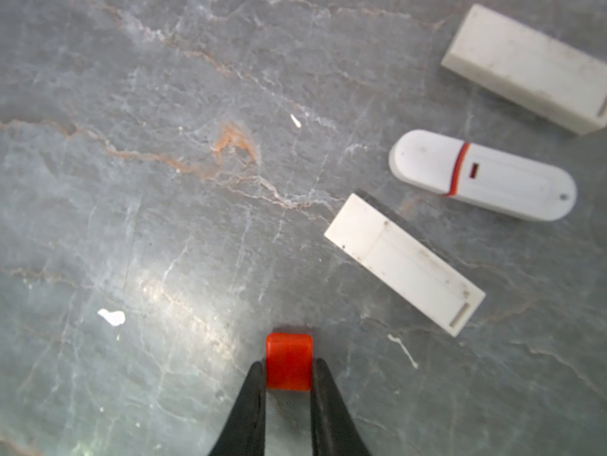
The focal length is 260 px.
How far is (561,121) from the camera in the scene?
0.10m

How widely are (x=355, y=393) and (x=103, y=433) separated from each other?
4.12 inches

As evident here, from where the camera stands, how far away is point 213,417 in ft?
0.33

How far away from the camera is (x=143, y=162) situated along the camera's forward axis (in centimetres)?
10.0

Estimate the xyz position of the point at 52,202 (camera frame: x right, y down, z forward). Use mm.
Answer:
(-106, -10, 101)

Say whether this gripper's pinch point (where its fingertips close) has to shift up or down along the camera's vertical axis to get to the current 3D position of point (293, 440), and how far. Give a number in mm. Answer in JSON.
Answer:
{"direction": "down", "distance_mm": 27}

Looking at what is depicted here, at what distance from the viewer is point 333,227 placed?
92mm

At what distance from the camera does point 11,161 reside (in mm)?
101

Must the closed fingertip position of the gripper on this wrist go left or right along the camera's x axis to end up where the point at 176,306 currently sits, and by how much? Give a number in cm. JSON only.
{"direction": "left", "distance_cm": 4.6}

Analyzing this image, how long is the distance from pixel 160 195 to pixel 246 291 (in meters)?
0.05

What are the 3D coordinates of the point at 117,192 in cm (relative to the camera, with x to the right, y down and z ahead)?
(-7.7, -1.4, 10.0)

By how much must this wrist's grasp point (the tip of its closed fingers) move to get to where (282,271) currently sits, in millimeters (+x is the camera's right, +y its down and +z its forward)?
(-3, -35, 4)

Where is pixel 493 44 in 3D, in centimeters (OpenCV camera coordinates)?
(6.5, -5.9, 9.1)

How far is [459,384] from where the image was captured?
0.10m

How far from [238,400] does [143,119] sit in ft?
0.34

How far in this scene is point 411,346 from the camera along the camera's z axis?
3.89 inches

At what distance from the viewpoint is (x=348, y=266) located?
99mm

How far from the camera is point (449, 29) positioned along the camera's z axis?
0.324ft

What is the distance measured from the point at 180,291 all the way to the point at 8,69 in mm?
116

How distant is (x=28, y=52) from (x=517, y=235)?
0.21 meters

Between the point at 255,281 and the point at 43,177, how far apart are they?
9.9 centimetres

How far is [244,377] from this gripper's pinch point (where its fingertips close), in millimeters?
19
